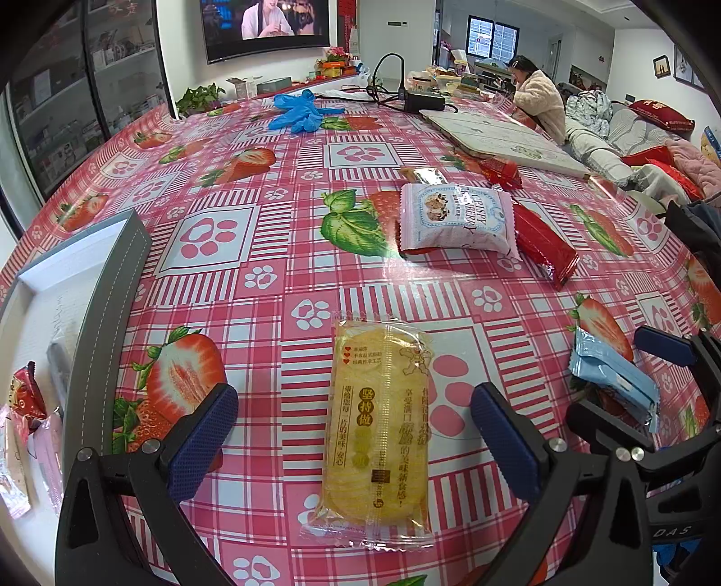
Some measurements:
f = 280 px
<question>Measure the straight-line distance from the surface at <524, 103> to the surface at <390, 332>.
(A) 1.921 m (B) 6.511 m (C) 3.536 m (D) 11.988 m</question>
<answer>(A)</answer>
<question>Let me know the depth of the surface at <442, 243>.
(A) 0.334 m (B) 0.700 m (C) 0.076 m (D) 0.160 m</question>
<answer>(D)</answer>
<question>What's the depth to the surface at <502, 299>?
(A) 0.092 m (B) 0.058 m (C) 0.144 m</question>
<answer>(C)</answer>
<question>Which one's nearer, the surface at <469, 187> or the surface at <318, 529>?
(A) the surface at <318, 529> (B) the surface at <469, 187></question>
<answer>(A)</answer>
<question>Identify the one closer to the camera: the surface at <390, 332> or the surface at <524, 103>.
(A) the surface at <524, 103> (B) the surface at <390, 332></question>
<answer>(B)</answer>
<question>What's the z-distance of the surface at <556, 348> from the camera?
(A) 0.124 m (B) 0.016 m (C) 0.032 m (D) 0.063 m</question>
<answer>(A)</answer>
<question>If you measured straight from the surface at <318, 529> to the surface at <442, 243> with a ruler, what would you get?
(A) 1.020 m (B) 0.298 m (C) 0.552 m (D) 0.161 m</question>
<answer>(D)</answer>
